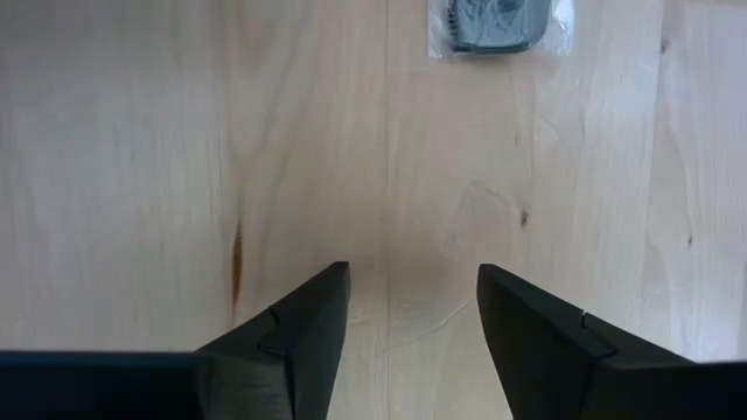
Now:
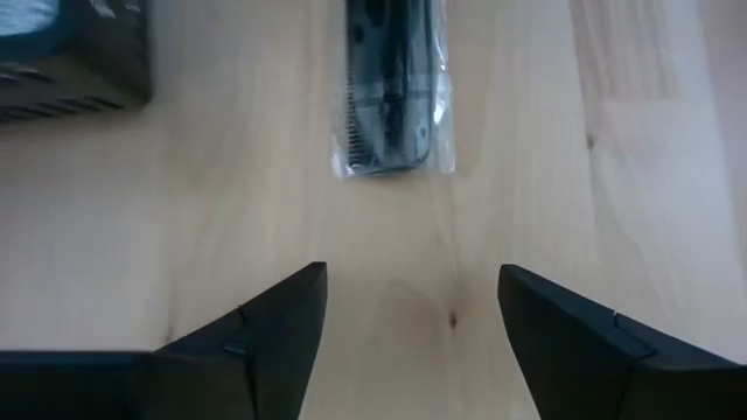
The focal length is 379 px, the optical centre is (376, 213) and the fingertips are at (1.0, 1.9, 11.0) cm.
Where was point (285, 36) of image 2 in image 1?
out of view
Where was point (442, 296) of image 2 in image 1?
[516, 197]
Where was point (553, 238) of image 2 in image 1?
[616, 146]
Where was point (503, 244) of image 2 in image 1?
[574, 149]
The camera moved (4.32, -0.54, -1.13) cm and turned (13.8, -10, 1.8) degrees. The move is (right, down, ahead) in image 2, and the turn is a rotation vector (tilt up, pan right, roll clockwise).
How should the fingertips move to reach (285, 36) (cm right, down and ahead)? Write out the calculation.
Match in image 1: out of view, so can't triangulate
Depth ≈ 12.7 cm
Right of the camera = (x - centre x) · depth / focal length = (285 - 376) · 12.7 / 379 = -3.0 cm
Down from the camera = (y - centre y) · depth / focal length = (36 - 213) · 12.7 / 379 = -5.9 cm
From the fingertips = (right, down, depth) - fingertips = (-3.0, -5.9, 12.7) - (1.0, 1.9, 11.0) = (-4.0, -7.8, 1.7) cm
Between the fingers? no
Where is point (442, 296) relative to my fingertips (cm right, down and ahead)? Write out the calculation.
Match in image 1: (516, 197)
Lens distortion: small
Without the rotation = (516, 197) rotated by (-13.8, 10, -1.8) degrees = (602, 286)
Shift in x = 602 - 442 = 160 px
Pixels from centre = 602 - 376 = 226 px
Depth = (focal length · move right - pixels from centre · move ahead) / shift = (379 · 4.32 - 226 · (-1.13)) / 160 = (1637.28 - (-255.38)) / 160 = 1892.66 / 160 = 11.8 cm
Right of the camera = (x - centre x) · depth / focal length = (442 - 376) · 11.8 / 379 = 2.1 cm
Down from the camera = (y - centre y) · depth / focal length = (296 - 213) · 11.8 / 379 = 2.6 cm
From the fingertips = (right, down, depth) - fingertips = (2.1, 2.6, 11.8) - (1.0, 1.9, 11.0) = (1.1, 0.7, 0.8) cm
Between the fingers? maybe
